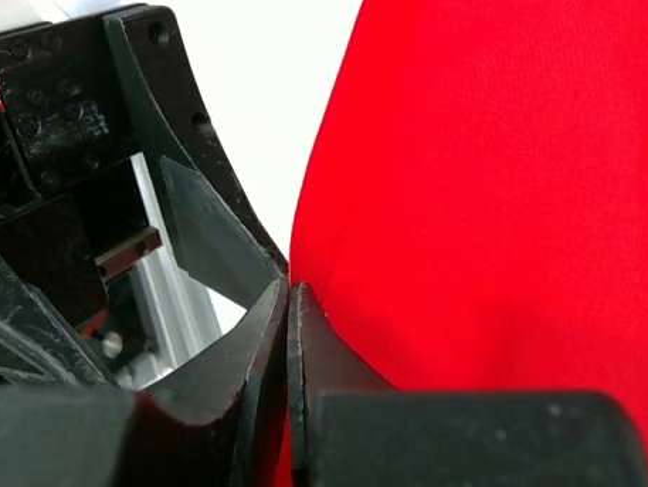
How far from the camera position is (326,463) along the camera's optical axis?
0.103ft

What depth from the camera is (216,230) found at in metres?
0.194

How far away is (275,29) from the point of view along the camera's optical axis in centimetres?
45.4

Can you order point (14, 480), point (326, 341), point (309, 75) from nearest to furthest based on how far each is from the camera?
point (14, 480), point (326, 341), point (309, 75)

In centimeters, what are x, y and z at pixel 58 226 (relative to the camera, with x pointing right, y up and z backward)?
(-9.1, 0.6, -18.8)

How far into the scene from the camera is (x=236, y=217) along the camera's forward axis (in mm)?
186

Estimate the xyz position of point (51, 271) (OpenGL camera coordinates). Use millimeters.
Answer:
(-94, -10, -190)

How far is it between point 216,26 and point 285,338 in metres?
0.457

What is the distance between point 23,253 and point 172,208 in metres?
0.053

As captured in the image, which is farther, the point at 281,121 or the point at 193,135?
the point at 281,121

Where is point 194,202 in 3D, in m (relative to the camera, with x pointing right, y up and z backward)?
(-0.045, 0.015, -0.194)

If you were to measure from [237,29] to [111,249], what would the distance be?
0.329 m

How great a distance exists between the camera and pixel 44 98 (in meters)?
0.174

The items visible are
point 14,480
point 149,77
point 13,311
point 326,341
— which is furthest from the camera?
point 149,77

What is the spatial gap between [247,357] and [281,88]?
36.7 cm

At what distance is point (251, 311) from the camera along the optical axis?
11.9 centimetres

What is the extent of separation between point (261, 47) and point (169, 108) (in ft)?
0.969

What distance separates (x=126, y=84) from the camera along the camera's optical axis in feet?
0.623

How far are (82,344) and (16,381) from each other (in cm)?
2.8

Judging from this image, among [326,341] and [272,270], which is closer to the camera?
[326,341]

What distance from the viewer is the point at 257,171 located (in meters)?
0.422

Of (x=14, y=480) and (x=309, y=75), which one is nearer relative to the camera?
(x=14, y=480)

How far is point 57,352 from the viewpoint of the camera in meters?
0.143
